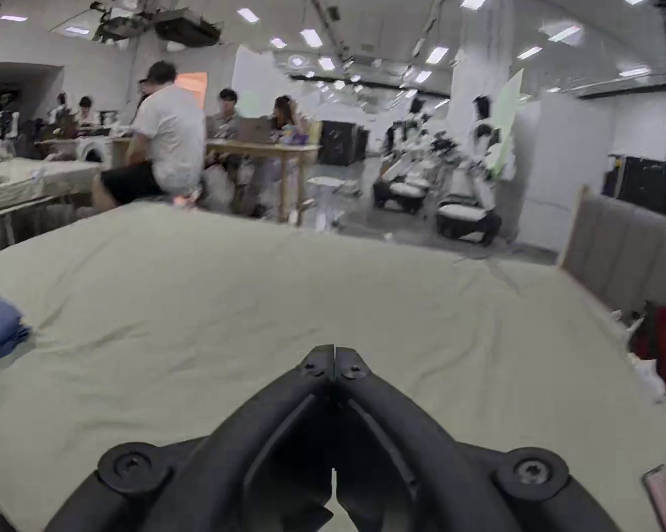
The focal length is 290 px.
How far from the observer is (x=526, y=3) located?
3490mm

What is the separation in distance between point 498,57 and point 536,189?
384.4 centimetres

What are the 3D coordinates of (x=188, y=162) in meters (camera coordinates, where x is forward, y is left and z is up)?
(1.484, 0.857, 0.579)

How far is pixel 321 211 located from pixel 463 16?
5291mm

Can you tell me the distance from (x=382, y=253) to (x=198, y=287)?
0.62 m

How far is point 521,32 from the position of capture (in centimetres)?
411.6

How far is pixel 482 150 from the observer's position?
2439mm

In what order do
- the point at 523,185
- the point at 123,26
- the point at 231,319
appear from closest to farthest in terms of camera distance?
the point at 231,319 < the point at 523,185 < the point at 123,26

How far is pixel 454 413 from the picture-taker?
0.40m

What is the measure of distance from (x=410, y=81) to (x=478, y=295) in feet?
25.89

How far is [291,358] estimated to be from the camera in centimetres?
48.4

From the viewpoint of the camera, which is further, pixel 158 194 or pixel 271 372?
pixel 158 194

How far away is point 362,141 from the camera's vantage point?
7372mm

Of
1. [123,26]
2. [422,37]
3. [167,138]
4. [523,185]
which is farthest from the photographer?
[422,37]

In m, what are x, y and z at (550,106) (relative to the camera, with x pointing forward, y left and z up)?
(2.098, -2.265, 1.557)

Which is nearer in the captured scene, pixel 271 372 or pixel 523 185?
pixel 271 372

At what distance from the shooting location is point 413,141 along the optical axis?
3298 mm

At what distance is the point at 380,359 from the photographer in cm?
50.5

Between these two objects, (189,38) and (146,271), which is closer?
(146,271)

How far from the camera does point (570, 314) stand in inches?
26.14

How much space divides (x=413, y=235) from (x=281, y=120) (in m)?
1.73

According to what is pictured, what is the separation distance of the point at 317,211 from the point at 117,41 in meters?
7.27

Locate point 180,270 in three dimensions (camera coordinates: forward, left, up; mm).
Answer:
(694, 397, -22)
